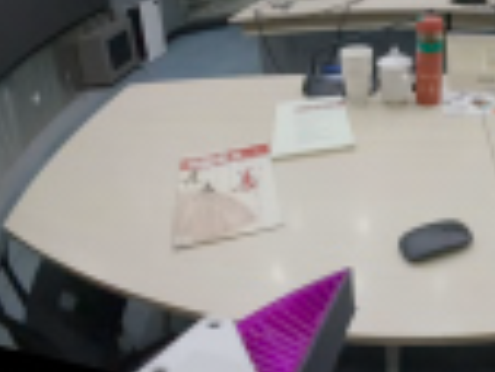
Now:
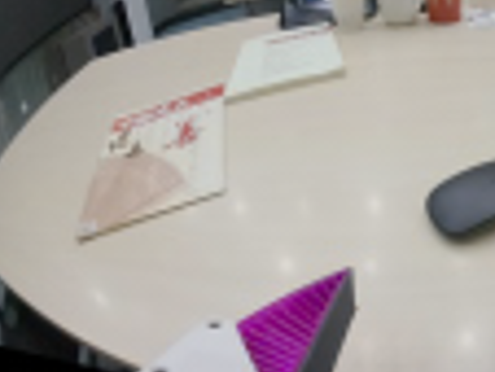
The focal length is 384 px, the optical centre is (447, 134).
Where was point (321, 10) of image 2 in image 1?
[336, 82]
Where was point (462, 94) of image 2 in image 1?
[429, 172]
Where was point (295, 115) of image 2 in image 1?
[323, 177]
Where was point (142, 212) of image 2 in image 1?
[226, 234]
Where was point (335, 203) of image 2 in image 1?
[350, 237]
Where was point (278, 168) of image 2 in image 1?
[315, 213]
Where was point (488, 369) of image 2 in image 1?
[419, 323]
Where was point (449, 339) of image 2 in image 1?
[403, 308]
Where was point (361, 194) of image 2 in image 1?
[365, 234]
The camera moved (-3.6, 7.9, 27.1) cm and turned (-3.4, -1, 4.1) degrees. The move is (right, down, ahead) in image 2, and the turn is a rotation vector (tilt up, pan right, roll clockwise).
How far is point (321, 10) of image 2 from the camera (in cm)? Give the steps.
Match in image 1: (336, 82)
Lens distortion: too large to triangulate
Depth ≈ 73.1 cm
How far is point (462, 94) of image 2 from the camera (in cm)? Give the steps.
Match in image 1: (429, 172)
Lens distortion: small
Corrected for the turn = (429, 172) rotated by (3.4, 1, -4.1) degrees = (438, 150)
Shift in y = 150 − 94 = 56 px
Pixels from centre = 150 − 134 = 16 px
Depth = (focal length × move down − pixels from centre × move ahead) / shift = (384 × 7.9 − 16 × 27.1) / 56 = (3033.6 − 433.6) / 56 = 2600 / 56 = 46.4 cm
